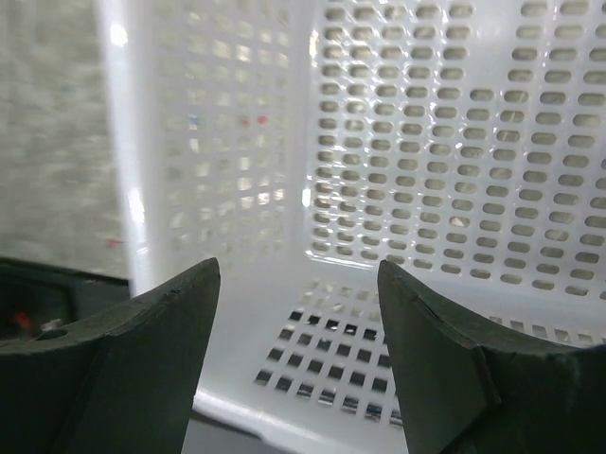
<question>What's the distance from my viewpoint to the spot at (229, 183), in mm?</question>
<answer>185 millimeters</answer>
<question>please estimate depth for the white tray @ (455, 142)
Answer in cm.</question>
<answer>19.7 centimeters</answer>
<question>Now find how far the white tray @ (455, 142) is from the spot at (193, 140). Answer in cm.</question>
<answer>13.3 centimeters</answer>
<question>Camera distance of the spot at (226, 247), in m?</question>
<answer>0.191 meters</answer>
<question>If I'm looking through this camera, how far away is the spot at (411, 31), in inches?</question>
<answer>7.5 inches</answer>
